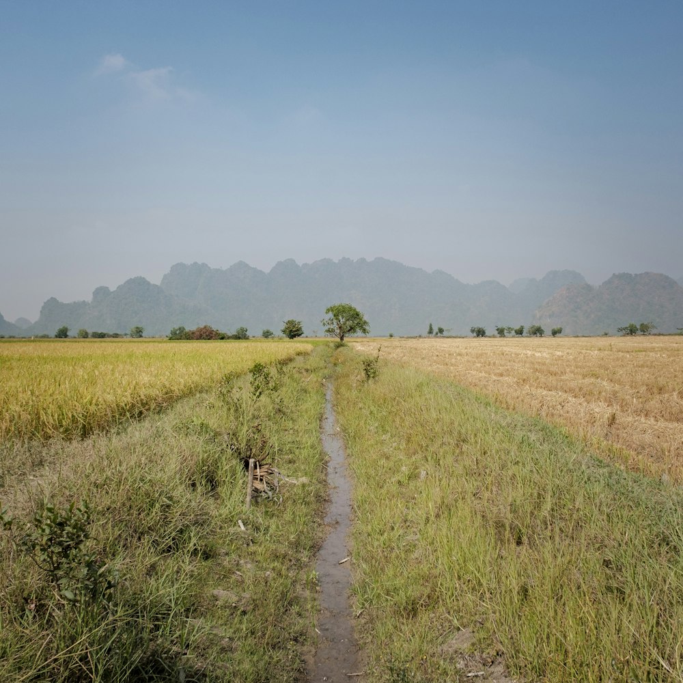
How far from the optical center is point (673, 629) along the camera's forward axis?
9.20 feet

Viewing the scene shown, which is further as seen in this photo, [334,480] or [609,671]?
[334,480]

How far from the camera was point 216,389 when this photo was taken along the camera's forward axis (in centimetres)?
1167

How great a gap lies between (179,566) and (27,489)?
185cm

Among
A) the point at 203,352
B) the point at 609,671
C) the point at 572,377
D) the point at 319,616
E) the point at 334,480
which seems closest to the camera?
the point at 609,671

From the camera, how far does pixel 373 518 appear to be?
20.5 ft

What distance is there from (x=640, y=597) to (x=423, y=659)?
200cm

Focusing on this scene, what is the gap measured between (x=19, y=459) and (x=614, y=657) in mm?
7150

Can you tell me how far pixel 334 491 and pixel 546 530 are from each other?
4435 mm

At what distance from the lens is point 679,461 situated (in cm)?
675

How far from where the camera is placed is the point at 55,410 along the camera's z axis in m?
7.11

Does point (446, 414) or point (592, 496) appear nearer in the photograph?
point (592, 496)

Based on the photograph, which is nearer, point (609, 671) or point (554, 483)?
point (609, 671)

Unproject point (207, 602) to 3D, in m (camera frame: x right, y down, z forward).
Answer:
(-1.44, 2.80, 4.10)

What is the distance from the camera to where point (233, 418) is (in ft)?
29.7

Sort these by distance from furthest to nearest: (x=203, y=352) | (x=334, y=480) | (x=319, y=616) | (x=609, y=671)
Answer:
(x=203, y=352) > (x=334, y=480) > (x=319, y=616) > (x=609, y=671)

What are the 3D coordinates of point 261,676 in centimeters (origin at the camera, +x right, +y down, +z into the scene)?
(-72, 300, 341)

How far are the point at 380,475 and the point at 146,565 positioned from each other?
4937mm

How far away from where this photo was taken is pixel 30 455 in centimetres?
576

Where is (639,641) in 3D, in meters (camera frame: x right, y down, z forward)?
(2.24, 2.25, 2.86)

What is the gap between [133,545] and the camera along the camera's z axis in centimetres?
422

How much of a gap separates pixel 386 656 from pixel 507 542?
1.90 meters

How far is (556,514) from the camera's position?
4.69m
